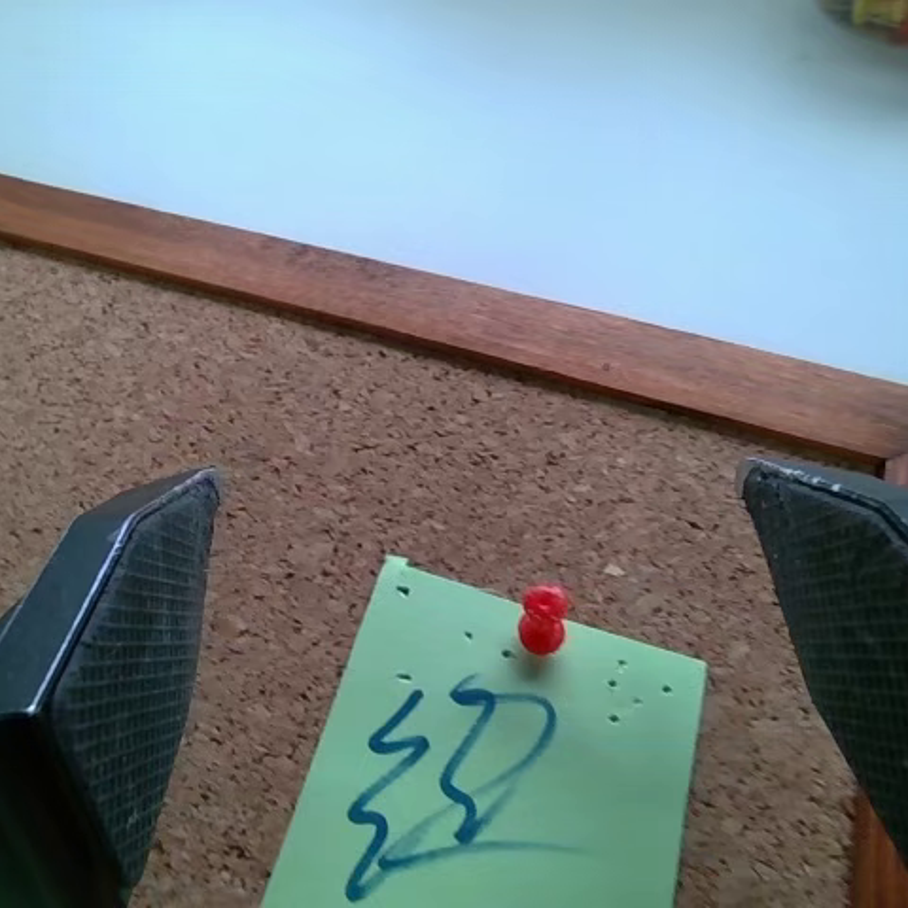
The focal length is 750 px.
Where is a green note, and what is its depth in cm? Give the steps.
Pixel: (509, 767)
Edge pixels: (323, 730), (680, 851)
Size in pixels = √((680 − 323)² + (851 − 730)²) = 377 px
Actual size ≈ 5.3 cm
Distance from the camera = focal length × actual size / size in pixels = 750 × 5.3 / 377 = 10.5 cm
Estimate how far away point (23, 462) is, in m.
0.142
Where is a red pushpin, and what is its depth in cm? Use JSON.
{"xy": [540, 619], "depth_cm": 11.2}
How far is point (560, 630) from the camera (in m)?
0.113
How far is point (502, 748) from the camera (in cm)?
11.1
